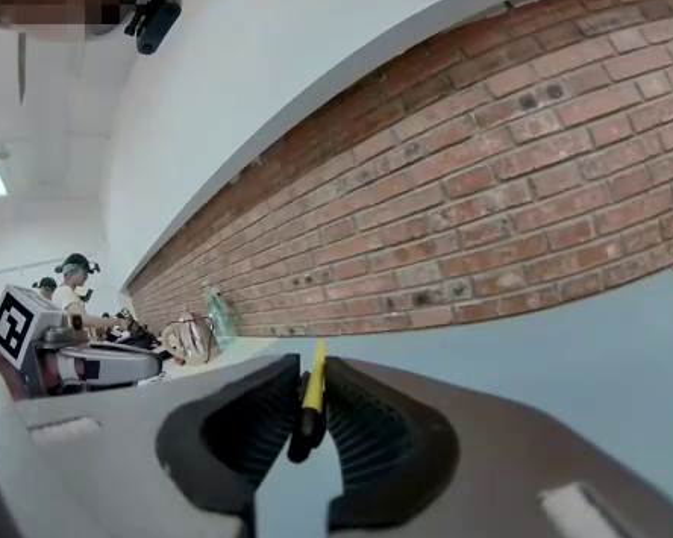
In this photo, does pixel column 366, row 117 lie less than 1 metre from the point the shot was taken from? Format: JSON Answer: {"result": true}
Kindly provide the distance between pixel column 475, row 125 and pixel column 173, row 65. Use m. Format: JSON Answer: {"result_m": 1.302}
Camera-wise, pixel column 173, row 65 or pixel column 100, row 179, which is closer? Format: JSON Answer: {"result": "pixel column 173, row 65"}
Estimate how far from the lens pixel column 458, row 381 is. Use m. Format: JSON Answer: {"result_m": 0.365}
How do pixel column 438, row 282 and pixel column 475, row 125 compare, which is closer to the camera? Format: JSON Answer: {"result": "pixel column 475, row 125"}
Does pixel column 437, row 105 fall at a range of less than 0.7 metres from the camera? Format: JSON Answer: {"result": true}
